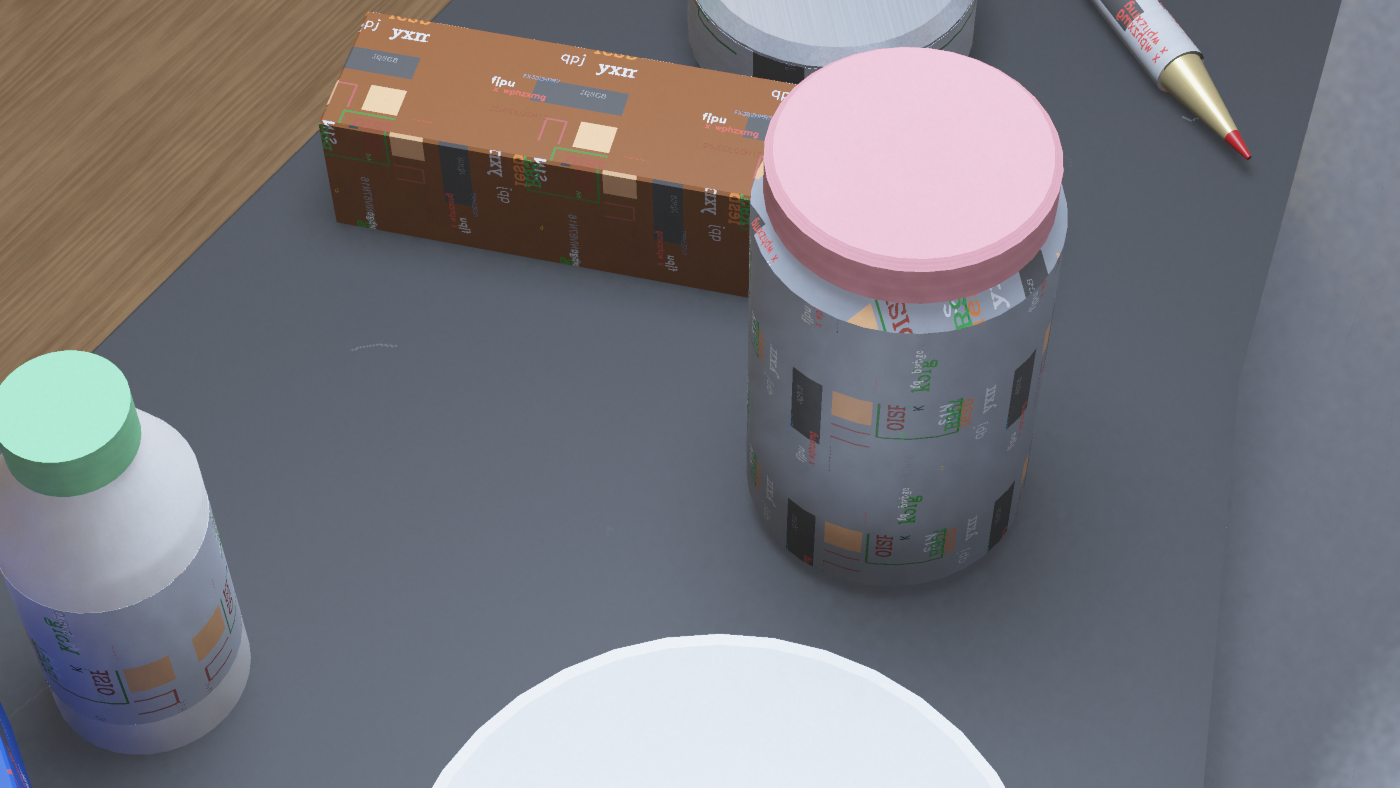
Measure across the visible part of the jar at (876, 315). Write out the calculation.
Physical span ≈ 7.0 cm
Endpoints: (748, 312), (1051, 321)
Apparent span = √((1051 - 748)² + (321 - 312)²) = 303 px
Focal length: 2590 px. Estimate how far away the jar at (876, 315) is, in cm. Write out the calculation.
Depth = focal length × physical span / apparent span = 2590 × 7.0 / 303 = 59.8 cm
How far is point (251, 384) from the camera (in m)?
0.70
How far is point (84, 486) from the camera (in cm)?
55.9
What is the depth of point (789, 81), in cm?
73.4
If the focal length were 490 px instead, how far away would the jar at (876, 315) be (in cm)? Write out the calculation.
Depth = focal length × physical span / apparent span = 490 × 7.0 / 303 = 11.3 cm
